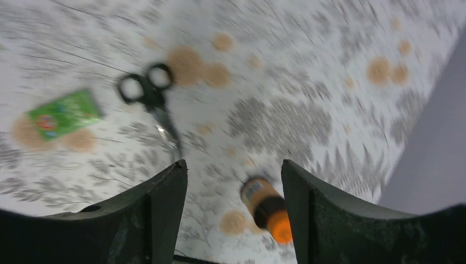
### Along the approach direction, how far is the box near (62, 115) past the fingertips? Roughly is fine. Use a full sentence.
The approach-axis offset between the TCP and the box is 0.09 m.

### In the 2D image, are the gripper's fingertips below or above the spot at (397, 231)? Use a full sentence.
The gripper's fingertips appear above the spot at (397, 231) in the 2D image.

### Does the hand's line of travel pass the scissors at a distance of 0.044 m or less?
no

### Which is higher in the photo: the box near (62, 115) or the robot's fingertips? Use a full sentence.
The box near (62, 115) is higher in the photo.

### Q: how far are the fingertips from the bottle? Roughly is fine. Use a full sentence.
The gap from the gripper tips to the bottle is around 0.13 m.

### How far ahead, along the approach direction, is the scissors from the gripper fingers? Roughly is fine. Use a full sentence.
Counting only the direction the gripper points, the scissors are ahead of the jaw tips by 0.12 m.

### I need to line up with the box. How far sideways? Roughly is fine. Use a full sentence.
To be in line with the box, the fingertips should slide 0.17 m to the left.

